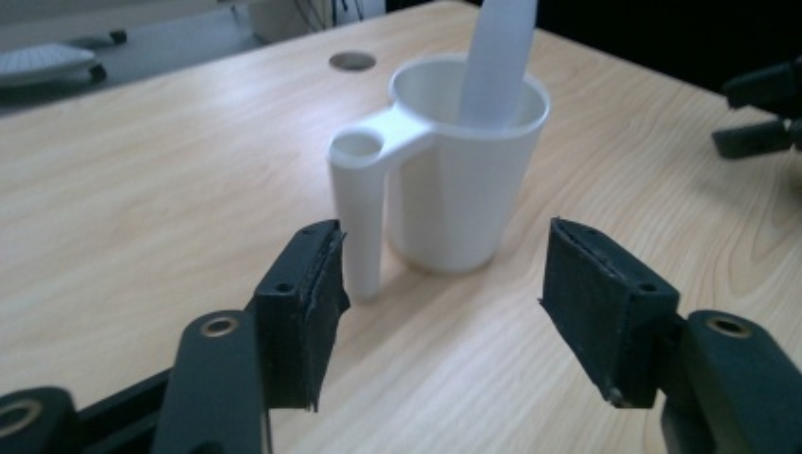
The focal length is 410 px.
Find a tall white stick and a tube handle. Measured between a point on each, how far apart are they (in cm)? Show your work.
Tall white stick: at (496, 61), depth: about 17.2 cm
Tube handle: at (362, 212), depth: about 17.3 cm
Offset in the image plane: about 8.5 cm
Depth offset = 17.3 - 17.2 = 0.1 cm
Straight-line distance = sqrt(offset in the image plane^2 + depth offset^2) = sqrt(8.5^2 + 0.1^2) = 8.5 cm
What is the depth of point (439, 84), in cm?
22.5
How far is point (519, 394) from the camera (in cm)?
19.1
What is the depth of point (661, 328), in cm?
6.9
